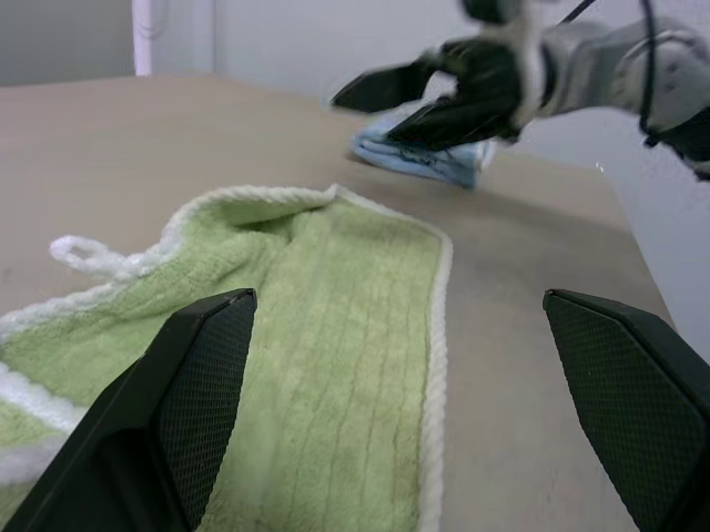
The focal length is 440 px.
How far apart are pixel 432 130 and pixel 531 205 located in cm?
21.1

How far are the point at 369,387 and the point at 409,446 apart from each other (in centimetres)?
3.0

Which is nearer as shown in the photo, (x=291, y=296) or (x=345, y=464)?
(x=345, y=464)

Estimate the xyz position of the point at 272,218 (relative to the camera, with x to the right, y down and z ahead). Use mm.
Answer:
(-53, -29, 279)

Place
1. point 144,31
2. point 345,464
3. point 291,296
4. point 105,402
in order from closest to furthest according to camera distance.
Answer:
point 105,402, point 345,464, point 291,296, point 144,31

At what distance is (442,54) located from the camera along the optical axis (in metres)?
0.28

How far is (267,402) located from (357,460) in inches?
1.56

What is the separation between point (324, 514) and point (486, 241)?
26.3 centimetres

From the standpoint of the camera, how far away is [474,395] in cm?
20.2

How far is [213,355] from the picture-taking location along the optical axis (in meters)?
0.08

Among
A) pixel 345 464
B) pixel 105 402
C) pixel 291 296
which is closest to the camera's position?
pixel 105 402

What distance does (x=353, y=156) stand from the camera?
0.49 metres

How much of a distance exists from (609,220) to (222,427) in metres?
0.48

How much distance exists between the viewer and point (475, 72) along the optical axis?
282mm

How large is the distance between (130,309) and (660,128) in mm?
356

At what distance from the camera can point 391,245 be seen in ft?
0.98

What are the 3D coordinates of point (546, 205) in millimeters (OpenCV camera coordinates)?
(199, -62, 455)

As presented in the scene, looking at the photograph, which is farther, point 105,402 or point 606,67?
point 606,67

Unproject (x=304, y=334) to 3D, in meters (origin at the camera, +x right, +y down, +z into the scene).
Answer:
(-0.024, 0.032, 0.204)

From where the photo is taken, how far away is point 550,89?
297 millimetres

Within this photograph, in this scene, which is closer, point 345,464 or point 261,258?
point 345,464

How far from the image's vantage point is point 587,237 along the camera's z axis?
40.0cm

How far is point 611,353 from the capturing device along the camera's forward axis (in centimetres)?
7.7
